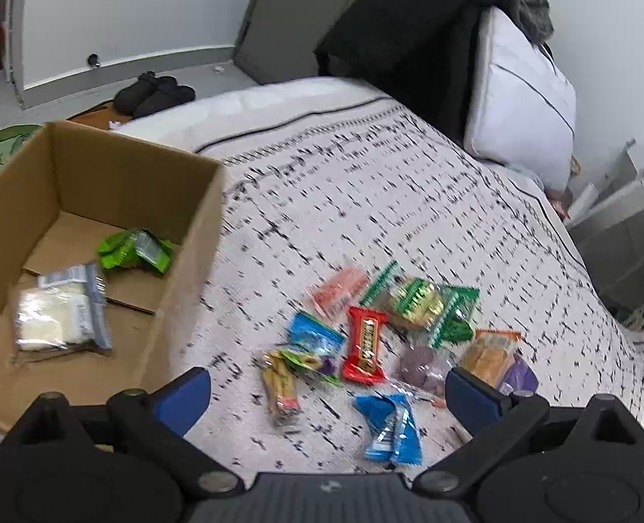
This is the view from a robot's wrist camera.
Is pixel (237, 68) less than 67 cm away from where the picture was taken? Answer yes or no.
No.

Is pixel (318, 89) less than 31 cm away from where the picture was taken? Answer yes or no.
No.

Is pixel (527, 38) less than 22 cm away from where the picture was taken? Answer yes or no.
No.

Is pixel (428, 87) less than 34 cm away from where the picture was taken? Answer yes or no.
No.

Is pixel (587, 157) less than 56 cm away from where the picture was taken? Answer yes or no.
No.

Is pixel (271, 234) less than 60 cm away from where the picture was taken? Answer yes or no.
Yes.

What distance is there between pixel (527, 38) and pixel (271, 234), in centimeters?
61.2 cm.

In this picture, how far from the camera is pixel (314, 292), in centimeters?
30.3 cm.

